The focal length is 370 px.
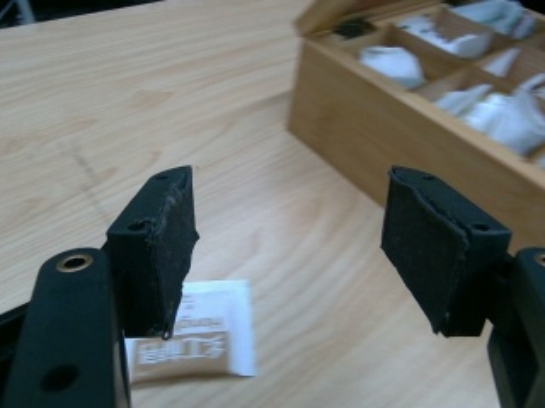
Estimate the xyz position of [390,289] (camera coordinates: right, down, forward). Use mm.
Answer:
(66, 48, 207)

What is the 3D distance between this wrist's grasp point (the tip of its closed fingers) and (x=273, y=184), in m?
0.142

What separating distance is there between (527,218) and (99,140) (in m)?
0.266

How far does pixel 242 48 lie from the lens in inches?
14.91

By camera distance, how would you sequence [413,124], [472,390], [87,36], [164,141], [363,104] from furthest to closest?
1. [87,36]
2. [164,141]
3. [363,104]
4. [413,124]
5. [472,390]

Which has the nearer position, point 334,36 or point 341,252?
point 341,252

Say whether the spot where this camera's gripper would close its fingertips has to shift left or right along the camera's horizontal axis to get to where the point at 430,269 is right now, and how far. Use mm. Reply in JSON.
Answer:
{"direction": "right", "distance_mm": 27}

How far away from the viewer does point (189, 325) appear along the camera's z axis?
0.595 feet

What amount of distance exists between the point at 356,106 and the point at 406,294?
0.116 m

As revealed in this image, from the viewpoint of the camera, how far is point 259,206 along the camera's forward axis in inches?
9.36

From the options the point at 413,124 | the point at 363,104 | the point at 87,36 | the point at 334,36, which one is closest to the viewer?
the point at 413,124

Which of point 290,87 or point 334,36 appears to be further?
point 290,87

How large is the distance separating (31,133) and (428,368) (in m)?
0.293

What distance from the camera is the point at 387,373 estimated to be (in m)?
0.177

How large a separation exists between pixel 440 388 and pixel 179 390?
0.121 m

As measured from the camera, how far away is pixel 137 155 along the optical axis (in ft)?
0.843

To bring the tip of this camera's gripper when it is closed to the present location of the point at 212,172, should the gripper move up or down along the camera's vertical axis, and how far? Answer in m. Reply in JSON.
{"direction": "up", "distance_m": 0.024}

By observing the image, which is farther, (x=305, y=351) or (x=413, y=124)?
(x=413, y=124)

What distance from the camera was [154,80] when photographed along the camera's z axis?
12.67 inches

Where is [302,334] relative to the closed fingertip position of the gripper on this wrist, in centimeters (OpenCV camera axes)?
(0.7, 6.3, 7.3)

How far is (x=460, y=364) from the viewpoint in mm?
183

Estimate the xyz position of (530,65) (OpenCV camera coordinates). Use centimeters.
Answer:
(18.9, -10.2, 27.3)

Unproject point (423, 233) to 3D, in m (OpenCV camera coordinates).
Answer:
(0.035, 0.007, 0.086)

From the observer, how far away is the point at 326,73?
0.239 meters

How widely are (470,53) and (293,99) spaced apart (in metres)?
0.138

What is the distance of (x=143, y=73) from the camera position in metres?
0.328

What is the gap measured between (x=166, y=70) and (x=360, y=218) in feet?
0.733
